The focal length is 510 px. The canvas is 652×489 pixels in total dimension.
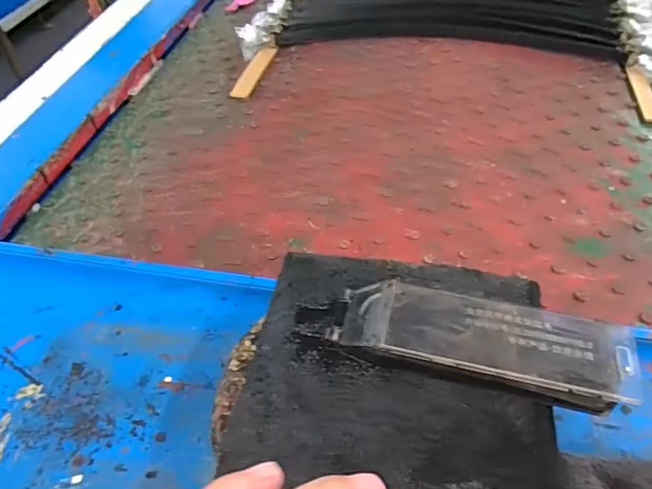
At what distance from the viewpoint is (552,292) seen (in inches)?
15.63

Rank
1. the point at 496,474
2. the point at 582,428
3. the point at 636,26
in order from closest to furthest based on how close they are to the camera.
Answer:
the point at 496,474, the point at 582,428, the point at 636,26

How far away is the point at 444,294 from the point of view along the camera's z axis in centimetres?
27.5

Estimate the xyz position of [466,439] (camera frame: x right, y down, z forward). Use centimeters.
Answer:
(6.6, 9.2, 23.9)

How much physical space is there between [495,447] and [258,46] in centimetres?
59.9

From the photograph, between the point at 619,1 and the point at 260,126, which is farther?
the point at 619,1

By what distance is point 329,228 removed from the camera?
0.458 metres

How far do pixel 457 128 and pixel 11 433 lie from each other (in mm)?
481

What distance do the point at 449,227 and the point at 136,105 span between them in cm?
41.6

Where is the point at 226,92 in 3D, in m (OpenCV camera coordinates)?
(-0.125, -0.191, 0.634)

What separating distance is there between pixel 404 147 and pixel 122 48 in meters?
0.444

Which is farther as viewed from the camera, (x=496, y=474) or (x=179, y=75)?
(x=179, y=75)

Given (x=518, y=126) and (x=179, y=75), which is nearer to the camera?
(x=518, y=126)

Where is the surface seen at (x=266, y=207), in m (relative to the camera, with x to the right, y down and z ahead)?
(-0.057, -0.035, 0.481)

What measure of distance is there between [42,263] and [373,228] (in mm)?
275

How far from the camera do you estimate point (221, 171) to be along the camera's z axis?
0.521m

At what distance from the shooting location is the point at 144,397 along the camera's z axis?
333mm

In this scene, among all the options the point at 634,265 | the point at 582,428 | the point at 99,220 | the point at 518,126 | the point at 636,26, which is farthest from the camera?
the point at 636,26

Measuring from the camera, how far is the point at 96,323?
1.219 feet

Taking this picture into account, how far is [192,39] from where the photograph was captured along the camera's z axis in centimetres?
74.8

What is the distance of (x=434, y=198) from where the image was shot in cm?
47.6

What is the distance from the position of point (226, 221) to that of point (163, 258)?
0.066m

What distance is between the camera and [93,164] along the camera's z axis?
0.540 meters
